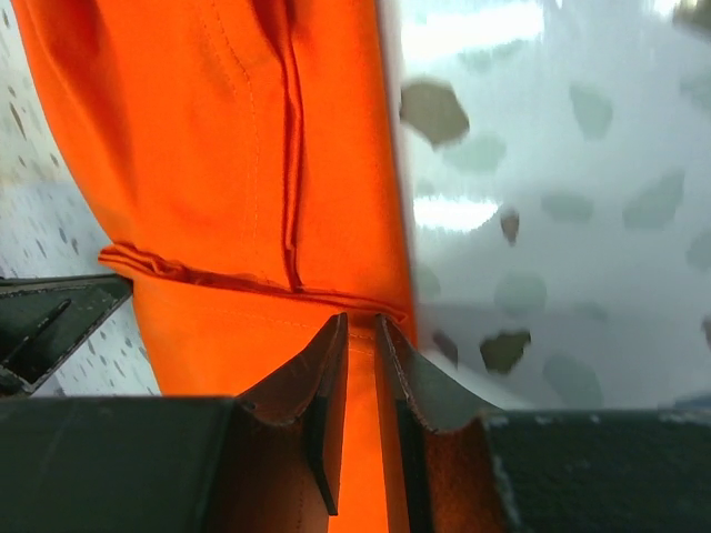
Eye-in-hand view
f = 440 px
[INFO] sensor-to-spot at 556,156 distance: 3.9in
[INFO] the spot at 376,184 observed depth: 5.1in
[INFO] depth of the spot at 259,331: 8.0in
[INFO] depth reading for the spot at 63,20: 7.6in
